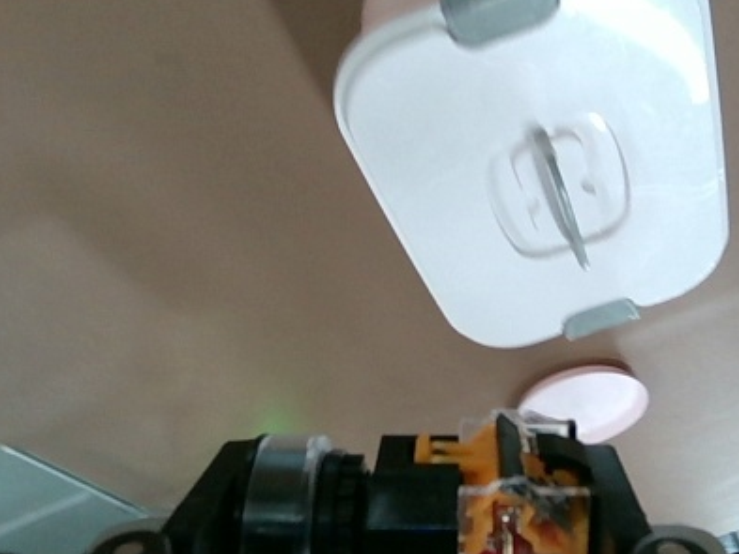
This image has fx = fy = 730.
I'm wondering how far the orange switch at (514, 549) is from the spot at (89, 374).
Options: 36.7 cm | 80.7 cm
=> 80.7 cm
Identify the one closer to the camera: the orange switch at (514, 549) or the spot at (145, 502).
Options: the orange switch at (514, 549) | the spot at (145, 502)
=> the orange switch at (514, 549)
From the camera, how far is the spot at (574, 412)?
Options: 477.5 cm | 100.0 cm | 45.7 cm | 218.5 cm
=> 100.0 cm
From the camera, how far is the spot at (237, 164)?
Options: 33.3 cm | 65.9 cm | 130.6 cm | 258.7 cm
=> 65.9 cm
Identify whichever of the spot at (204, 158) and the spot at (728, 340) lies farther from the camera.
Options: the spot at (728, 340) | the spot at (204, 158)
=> the spot at (728, 340)
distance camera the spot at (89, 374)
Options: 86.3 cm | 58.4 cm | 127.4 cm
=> 86.3 cm
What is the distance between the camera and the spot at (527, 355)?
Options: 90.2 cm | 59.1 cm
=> 90.2 cm
